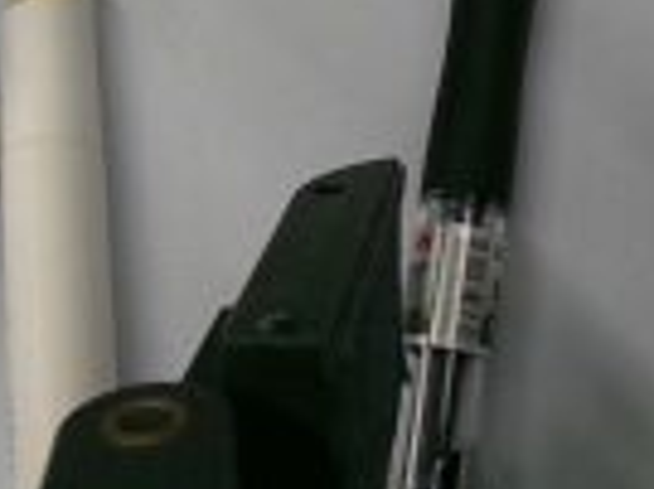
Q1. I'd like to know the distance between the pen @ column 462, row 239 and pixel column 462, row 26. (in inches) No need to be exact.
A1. 1 inch

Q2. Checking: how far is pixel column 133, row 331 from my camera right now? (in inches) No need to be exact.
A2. 6 inches

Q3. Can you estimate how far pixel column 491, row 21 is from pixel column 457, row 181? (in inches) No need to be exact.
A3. 1 inch

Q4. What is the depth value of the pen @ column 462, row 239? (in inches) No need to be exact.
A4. 5 inches

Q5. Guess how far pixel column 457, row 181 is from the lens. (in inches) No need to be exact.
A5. 5 inches

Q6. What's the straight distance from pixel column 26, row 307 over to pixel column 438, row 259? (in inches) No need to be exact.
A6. 2 inches

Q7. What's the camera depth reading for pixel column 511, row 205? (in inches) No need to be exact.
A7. 5 inches

